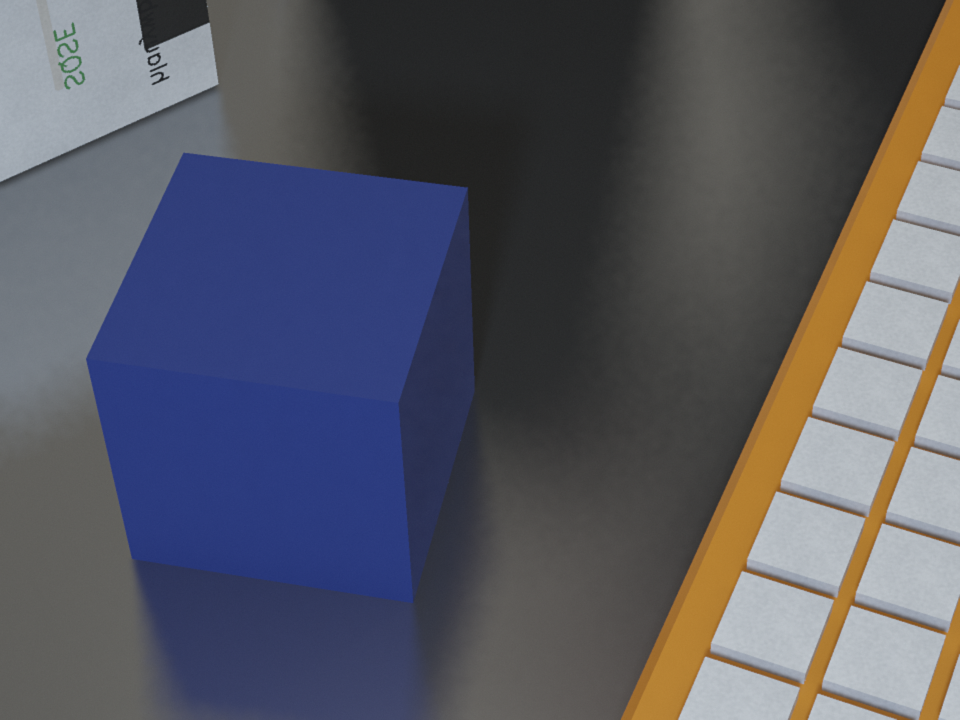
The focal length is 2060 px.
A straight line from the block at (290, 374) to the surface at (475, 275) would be 9.8 centimeters long.
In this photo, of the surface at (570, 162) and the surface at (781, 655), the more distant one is the surface at (570, 162).
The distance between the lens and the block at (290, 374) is 33.3 centimeters.
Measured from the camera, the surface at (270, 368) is 33.4 centimeters away.
